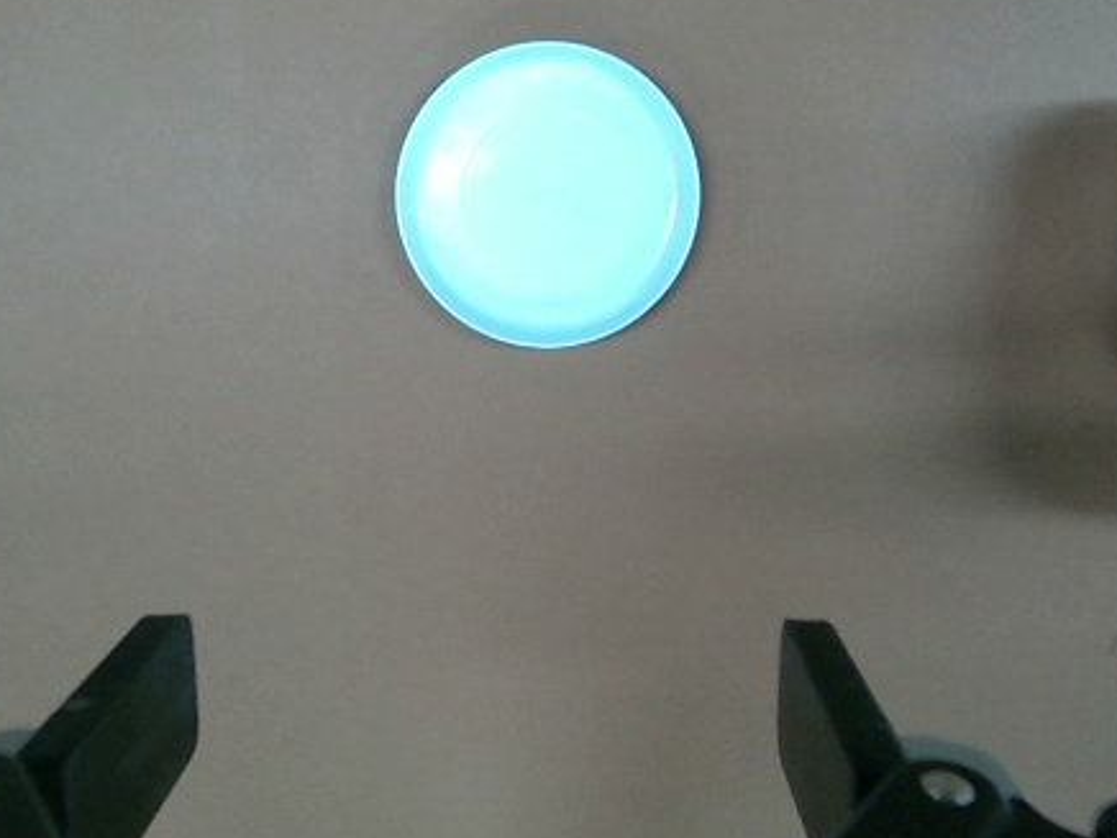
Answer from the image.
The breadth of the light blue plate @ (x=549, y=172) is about 18.4cm.
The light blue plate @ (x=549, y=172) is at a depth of 61.6cm.
